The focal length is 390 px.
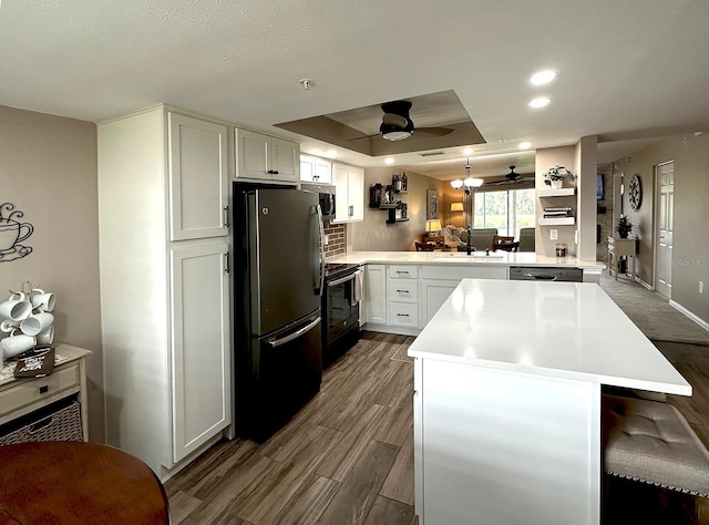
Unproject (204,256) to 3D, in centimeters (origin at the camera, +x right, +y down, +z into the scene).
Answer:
(-92, -4, 237)

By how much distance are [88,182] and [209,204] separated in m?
0.75

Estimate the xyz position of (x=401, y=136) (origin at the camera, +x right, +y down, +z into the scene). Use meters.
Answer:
(0.38, -1.00, 3.08)

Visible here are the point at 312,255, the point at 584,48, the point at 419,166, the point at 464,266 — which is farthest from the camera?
the point at 419,166

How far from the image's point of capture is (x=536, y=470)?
1.32m

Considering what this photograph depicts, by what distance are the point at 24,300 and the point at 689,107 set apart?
4.24 metres

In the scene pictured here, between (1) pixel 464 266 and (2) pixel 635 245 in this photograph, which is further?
(2) pixel 635 245

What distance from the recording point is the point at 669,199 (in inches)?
227

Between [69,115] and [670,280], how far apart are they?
7211mm

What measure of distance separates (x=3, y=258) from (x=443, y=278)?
3.58 m

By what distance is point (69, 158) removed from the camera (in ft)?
7.42

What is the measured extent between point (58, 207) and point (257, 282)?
1.20m

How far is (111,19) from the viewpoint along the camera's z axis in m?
1.25

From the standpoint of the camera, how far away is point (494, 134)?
337cm

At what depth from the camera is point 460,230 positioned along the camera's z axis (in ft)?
32.2

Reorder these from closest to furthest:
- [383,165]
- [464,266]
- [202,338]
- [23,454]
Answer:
[23,454] < [202,338] < [464,266] < [383,165]

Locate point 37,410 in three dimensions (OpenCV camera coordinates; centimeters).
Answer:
(-155, 72, 189)

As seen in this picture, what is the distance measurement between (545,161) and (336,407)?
3429 mm

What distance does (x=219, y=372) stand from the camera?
98.3 inches

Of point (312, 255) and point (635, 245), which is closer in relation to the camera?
point (312, 255)

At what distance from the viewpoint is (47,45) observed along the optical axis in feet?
4.63

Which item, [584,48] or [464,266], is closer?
[584,48]

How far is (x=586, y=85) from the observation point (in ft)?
7.07
